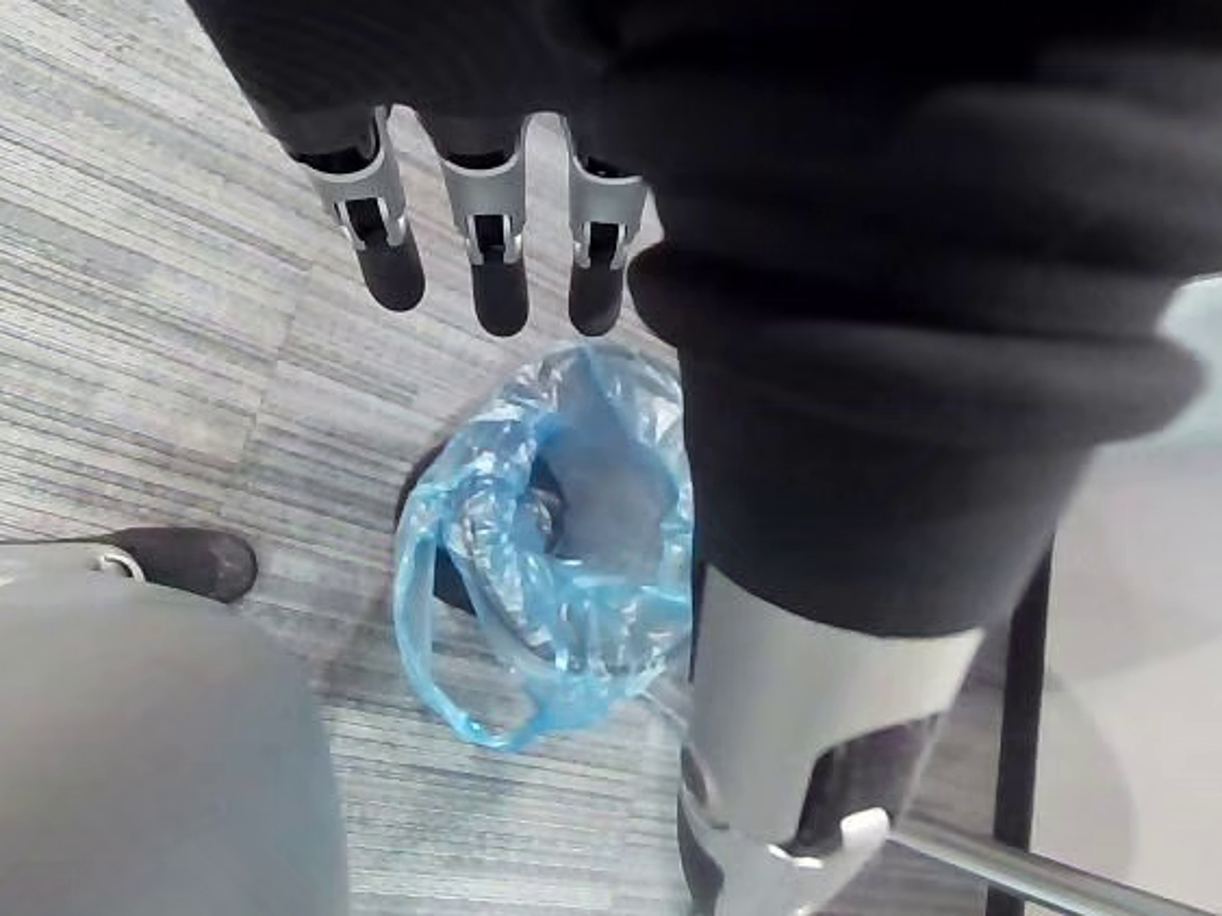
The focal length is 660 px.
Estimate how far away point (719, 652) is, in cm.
9.5
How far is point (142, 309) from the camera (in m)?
0.521
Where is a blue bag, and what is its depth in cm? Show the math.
Pixel: (576, 617)
Edges: (542, 359), (542, 732)
Size in the image = 732 − 359 = 373 px
Real size ≈ 22.6 cm
Depth = focal length × real size / size in the image = 660 × 22.6 / 373 = 40.0 cm
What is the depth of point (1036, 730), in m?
0.933
